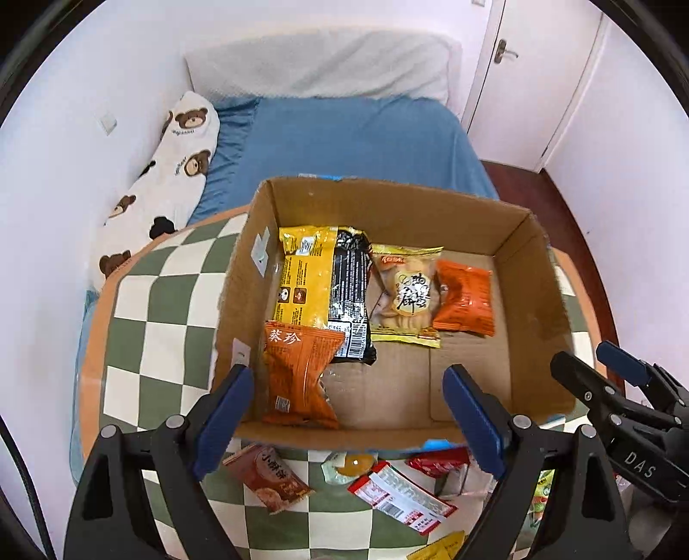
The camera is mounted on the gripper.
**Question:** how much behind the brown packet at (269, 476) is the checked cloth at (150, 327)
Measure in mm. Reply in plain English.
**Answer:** Something like 45 millimeters.

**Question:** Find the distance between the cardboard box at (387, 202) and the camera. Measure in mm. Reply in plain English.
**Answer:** The depth is 285 millimeters.

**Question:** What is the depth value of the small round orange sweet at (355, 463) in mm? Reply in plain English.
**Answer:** 252 millimeters, roughly.

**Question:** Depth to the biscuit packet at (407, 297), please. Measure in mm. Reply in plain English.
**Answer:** 286 millimeters, roughly.

